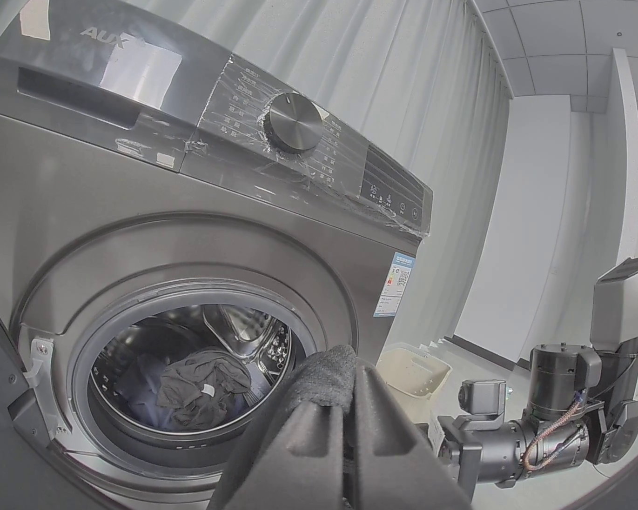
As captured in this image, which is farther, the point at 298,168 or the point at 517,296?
the point at 517,296

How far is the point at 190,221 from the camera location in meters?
0.206

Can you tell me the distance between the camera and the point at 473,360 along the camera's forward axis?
1853 mm

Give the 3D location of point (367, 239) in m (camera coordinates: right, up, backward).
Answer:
(0.066, 0.021, -0.325)

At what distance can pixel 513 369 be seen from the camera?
174.2 cm

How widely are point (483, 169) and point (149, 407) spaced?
247.3 cm

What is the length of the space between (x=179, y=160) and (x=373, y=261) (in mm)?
271

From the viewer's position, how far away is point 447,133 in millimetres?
1300

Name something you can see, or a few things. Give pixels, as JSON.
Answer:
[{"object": "cloth", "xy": [325, 364]}]

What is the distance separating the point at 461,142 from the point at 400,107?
0.746 meters

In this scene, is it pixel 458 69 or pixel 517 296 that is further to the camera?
pixel 517 296

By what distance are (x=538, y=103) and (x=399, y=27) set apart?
2.351 meters

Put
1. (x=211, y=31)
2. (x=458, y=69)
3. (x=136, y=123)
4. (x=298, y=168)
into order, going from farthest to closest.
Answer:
(x=458, y=69) > (x=211, y=31) > (x=298, y=168) > (x=136, y=123)

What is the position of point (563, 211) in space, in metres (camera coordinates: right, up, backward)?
(2.342, 0.383, -1.612)

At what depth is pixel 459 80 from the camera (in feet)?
4.164

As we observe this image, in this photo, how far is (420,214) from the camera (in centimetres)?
37.5

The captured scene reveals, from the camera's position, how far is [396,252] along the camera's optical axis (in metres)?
0.370

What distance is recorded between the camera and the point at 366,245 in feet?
1.073
